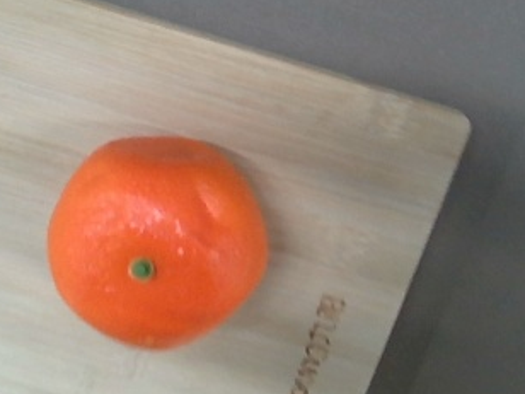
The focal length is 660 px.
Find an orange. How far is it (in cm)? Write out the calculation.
Position in the image: (155, 227)
Opposite edges: (48, 242), (266, 242)
Size in pixels = 266 - 48 = 218 px
Real size ≈ 7.4 cm
Distance from the camera = focal length · real size / size in pixels = 660 · 7.4 / 218 = 22.4 cm
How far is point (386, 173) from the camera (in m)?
0.25
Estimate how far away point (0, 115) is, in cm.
25.8
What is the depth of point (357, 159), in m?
0.25
